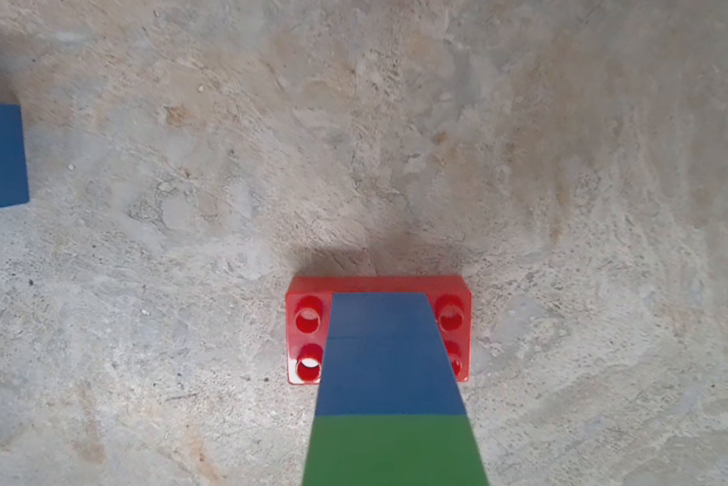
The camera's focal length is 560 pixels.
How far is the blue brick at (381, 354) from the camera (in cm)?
13.4
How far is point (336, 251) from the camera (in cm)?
20.6
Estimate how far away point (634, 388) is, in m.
0.22
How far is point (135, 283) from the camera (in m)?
0.20
